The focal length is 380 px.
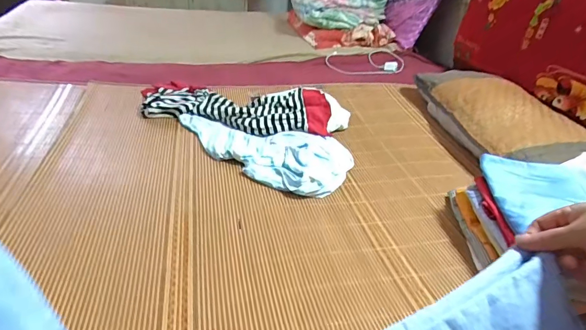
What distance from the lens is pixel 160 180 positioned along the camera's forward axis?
0.778 m

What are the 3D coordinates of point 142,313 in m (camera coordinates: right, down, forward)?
(-0.199, 0.197, 0.501)

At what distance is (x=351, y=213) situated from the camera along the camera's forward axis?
75.8 centimetres

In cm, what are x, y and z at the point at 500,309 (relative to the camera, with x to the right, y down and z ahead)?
(19.4, 13.5, 35.4)

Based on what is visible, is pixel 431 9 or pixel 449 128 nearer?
pixel 449 128

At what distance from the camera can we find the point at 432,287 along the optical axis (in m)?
0.600

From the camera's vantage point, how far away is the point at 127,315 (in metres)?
0.490

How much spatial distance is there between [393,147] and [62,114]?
0.855 metres

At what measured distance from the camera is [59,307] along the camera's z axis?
1.529 feet

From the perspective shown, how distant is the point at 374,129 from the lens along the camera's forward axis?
111.1cm

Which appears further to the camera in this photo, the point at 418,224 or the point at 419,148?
the point at 419,148

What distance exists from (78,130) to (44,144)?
86mm

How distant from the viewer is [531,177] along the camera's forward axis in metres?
0.684

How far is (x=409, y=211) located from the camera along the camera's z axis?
2.566 ft

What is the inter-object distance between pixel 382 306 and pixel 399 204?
28.9 cm

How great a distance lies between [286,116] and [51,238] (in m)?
0.587

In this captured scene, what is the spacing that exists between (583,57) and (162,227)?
46.09 inches

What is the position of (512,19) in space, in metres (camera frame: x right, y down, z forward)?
(0.719, -0.476, 1.239)

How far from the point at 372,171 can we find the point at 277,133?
251mm

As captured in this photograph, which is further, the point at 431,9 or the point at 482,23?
the point at 431,9

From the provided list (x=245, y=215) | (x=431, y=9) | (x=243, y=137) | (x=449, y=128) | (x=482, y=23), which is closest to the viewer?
(x=245, y=215)

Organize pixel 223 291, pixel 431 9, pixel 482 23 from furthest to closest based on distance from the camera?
pixel 431 9 > pixel 482 23 > pixel 223 291

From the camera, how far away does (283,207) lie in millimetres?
732
